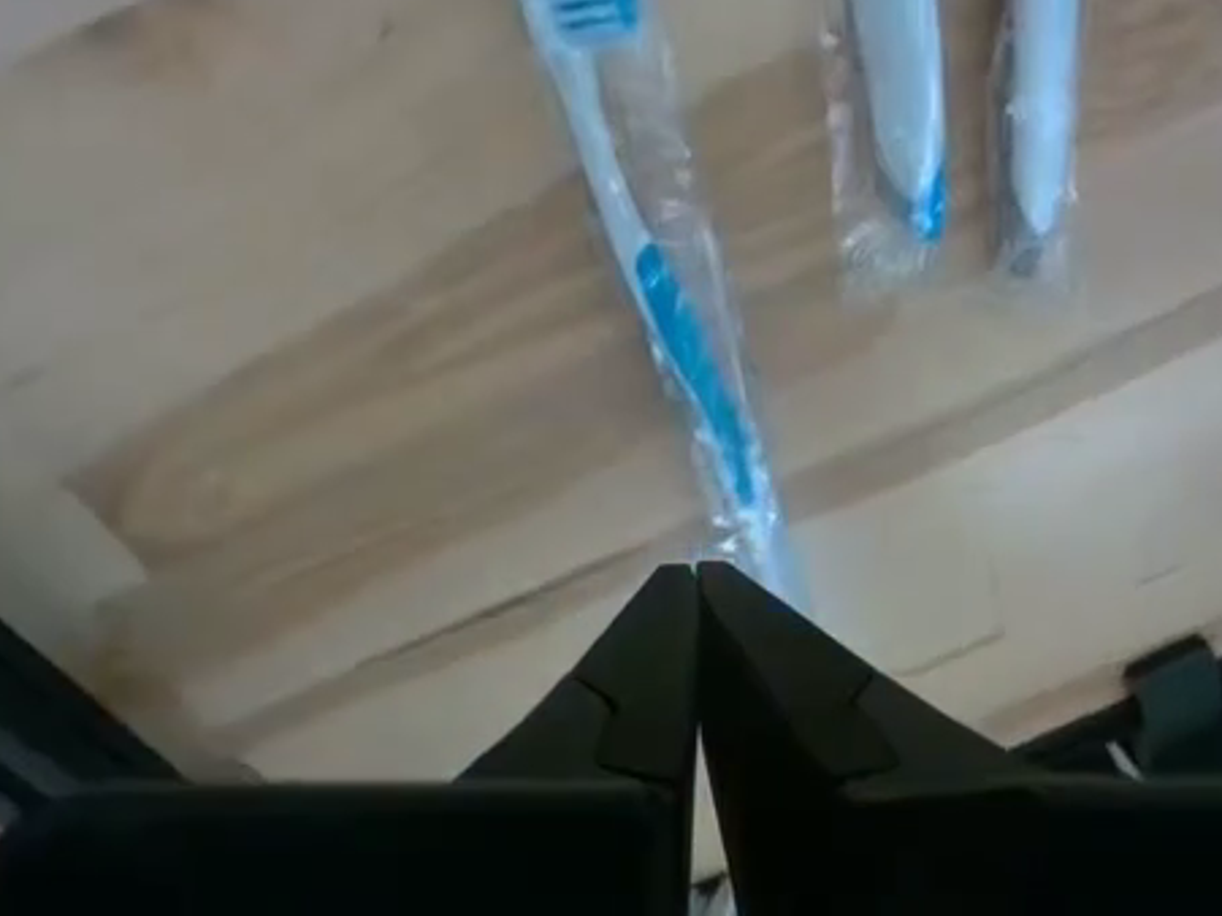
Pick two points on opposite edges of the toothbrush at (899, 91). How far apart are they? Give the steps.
Actual size ≈ 1.1 cm
Edges: (871, 94), (941, 89)
Size in the image = √((941 - 871)² + (94 - 89)²) = 70 px
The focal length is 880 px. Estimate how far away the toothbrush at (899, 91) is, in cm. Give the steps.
Depth = focal length × actual size / size in the image = 880 × 1.1 / 70 = 13.8 cm
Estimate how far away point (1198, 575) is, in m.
0.250
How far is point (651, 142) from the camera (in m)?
0.150
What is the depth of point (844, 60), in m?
0.149
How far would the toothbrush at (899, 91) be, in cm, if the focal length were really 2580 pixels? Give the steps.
Depth = focal length × actual size / size in the image = 2580 × 1.1 / 70 = 40.5 cm
